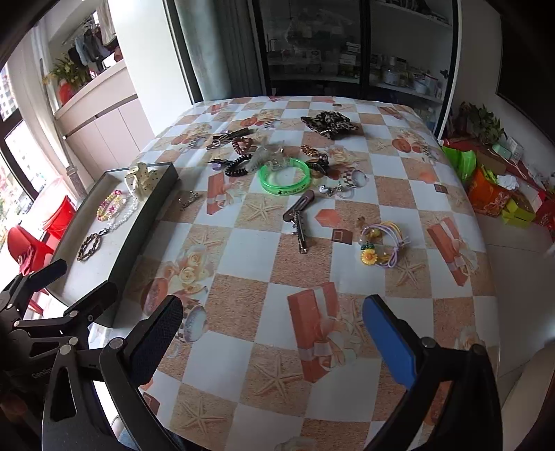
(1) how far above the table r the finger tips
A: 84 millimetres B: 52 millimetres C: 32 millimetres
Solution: A: 84 millimetres
